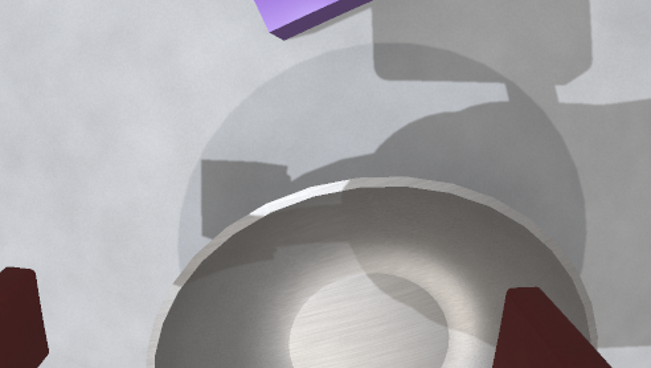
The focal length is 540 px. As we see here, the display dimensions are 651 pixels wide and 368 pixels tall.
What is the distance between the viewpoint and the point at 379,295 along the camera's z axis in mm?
214

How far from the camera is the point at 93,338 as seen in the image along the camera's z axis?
22.4 centimetres

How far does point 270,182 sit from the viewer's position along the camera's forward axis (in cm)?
20.7

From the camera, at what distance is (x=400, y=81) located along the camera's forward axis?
19.9cm

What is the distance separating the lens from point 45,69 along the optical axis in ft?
0.646

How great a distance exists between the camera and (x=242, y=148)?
0.670 ft

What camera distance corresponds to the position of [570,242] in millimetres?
213
